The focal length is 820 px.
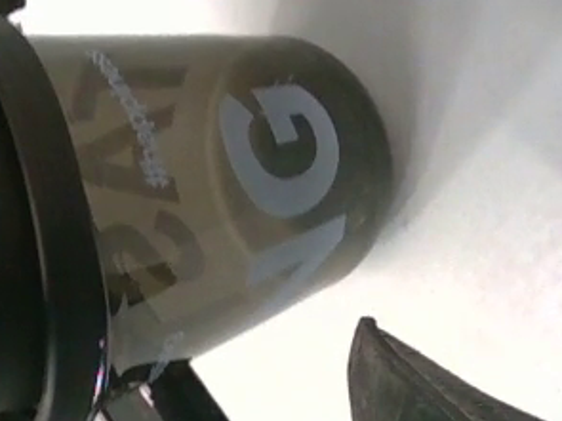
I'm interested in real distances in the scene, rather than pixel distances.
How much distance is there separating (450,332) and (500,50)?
6.8 centimetres

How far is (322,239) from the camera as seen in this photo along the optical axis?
0.188 m

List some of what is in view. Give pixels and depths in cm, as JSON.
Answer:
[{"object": "cup", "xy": [204, 204], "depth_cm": 15.8}]

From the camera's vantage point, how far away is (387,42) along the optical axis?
203 mm

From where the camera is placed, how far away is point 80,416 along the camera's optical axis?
0.145m

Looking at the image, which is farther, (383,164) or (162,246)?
(383,164)

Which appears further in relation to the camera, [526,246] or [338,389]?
[338,389]

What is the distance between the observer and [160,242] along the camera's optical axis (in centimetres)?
15.1

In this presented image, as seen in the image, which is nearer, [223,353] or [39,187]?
[39,187]

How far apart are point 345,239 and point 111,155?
0.071m

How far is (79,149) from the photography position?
0.141 m

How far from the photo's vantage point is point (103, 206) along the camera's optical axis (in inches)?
5.59

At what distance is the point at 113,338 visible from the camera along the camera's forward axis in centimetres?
14.4

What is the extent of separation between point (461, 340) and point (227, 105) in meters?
0.083

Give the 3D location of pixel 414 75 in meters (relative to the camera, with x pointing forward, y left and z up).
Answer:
(0.199, -0.030, 0.031)

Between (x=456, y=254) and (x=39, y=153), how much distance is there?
0.106 m

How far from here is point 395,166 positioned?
0.209m

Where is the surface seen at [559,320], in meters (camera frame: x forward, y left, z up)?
(0.183, -0.058, -0.024)
